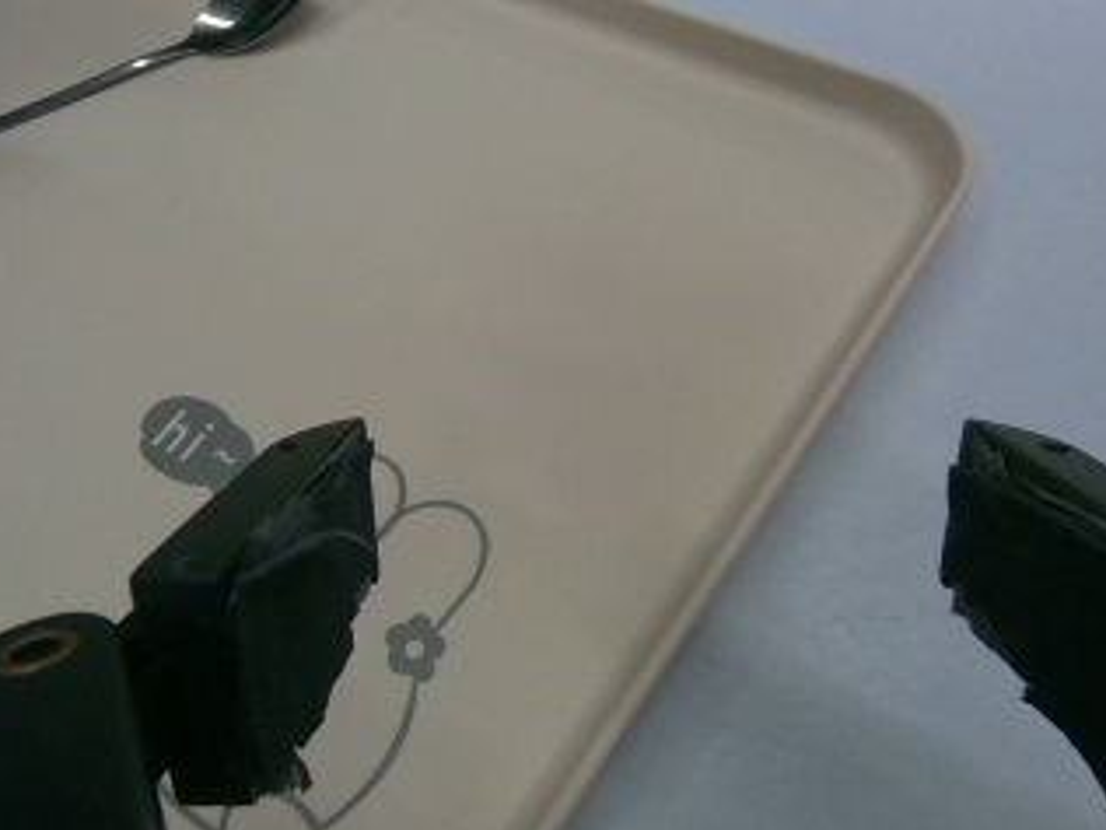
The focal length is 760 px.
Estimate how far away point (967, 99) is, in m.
0.222
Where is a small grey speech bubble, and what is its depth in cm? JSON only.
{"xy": [194, 446], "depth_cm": 17.2}
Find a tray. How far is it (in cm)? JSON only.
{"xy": [537, 229], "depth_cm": 20.1}
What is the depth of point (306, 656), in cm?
7.7
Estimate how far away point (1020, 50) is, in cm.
23.3
